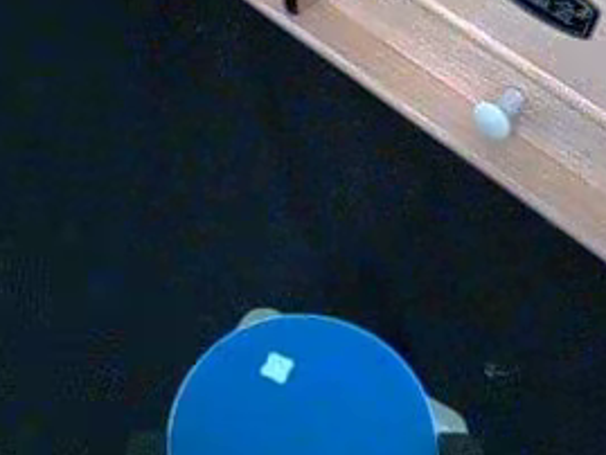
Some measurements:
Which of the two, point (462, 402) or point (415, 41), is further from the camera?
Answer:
Point (415, 41), by depth.
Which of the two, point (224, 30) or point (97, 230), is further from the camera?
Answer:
Point (224, 30), by depth.
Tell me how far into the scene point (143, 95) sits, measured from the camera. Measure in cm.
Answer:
Looks like 28.7 cm.
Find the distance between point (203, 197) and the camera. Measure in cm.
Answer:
26.8 cm from the camera.
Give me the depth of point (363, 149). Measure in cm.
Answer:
Roughly 27.9 cm from the viewpoint.
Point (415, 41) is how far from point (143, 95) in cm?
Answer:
That's roughly 8.9 cm.
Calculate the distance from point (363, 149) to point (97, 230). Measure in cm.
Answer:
About 8.6 cm apart.
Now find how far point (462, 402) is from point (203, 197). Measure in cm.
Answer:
Looks like 9.6 cm.
